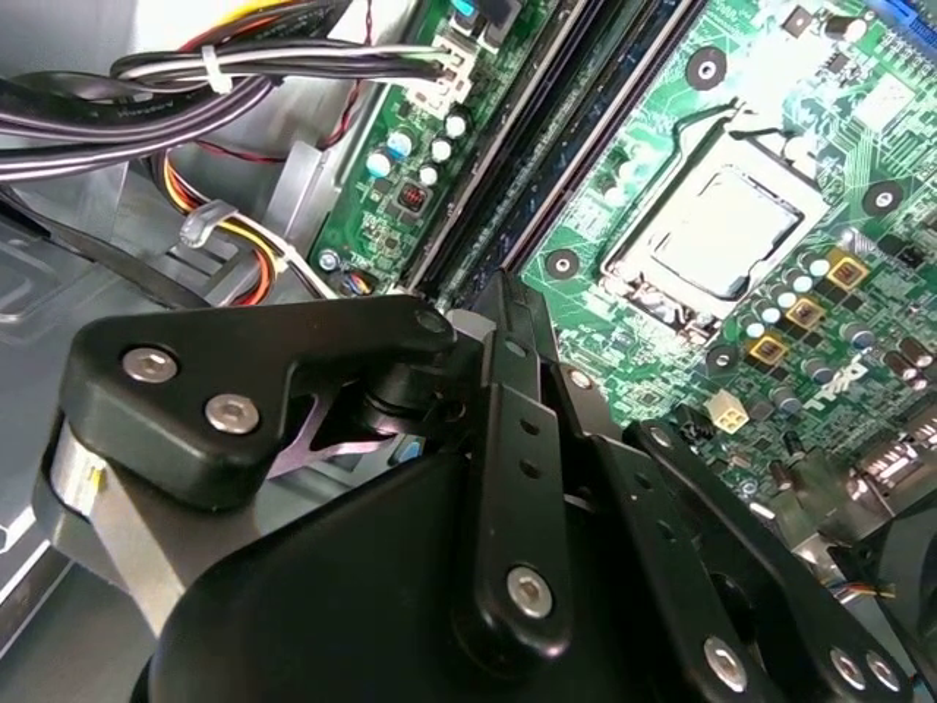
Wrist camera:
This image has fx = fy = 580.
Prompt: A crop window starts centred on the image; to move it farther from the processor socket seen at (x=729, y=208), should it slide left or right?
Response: Left.

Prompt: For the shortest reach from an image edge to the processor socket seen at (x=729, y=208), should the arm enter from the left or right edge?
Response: Right.

